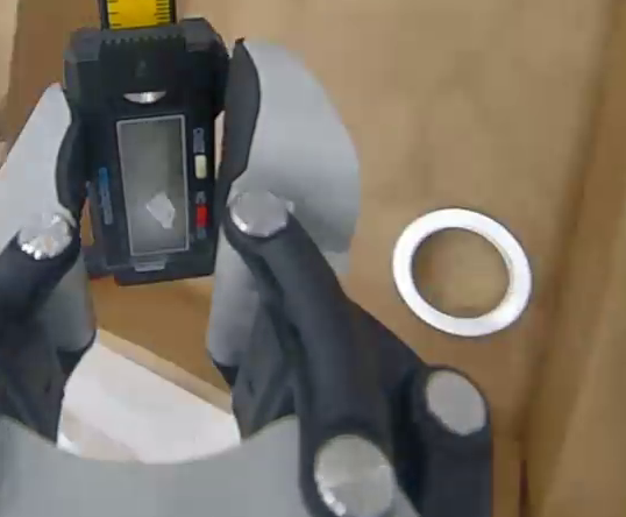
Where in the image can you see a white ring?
[460,269]

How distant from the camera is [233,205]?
0.090 meters

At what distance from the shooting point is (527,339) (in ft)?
0.855

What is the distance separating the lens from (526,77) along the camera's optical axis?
23.9cm

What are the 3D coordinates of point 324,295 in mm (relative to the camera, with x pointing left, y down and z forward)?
(-1, 5, 84)

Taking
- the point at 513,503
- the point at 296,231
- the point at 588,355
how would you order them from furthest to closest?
the point at 513,503, the point at 588,355, the point at 296,231

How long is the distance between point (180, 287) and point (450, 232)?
0.139 m

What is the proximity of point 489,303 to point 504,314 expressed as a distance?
1.5cm

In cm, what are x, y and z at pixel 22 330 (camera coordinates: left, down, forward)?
(4.0, 1.1, 7.6)

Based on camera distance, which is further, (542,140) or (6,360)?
(542,140)

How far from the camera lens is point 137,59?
0.104m

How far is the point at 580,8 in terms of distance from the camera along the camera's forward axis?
0.748ft

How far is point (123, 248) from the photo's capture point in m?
0.127

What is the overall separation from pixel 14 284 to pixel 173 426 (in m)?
0.257

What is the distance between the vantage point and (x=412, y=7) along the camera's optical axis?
24.6cm

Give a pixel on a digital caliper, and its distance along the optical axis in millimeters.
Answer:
[140,176], 119 millimeters

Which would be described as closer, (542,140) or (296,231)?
(296,231)

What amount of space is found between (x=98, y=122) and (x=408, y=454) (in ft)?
0.259

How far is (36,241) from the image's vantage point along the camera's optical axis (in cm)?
8.1
